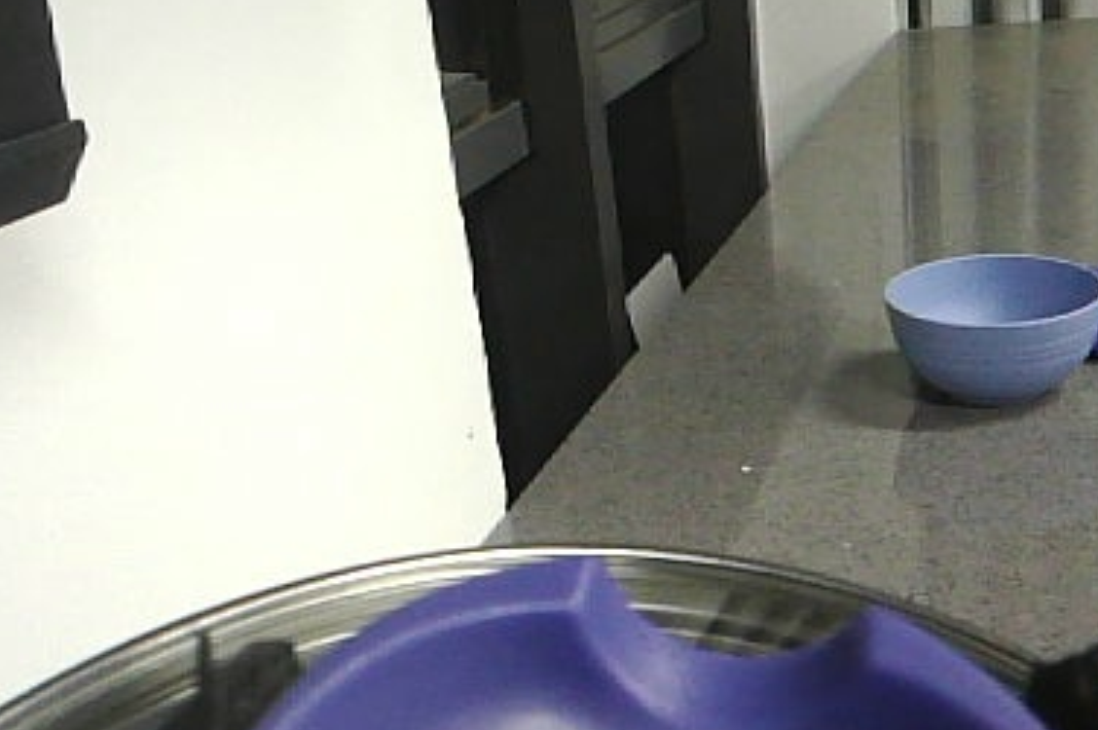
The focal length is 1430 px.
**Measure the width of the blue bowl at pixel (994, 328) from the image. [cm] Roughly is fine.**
13 cm.

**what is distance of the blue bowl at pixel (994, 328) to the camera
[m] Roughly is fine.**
0.89 m.

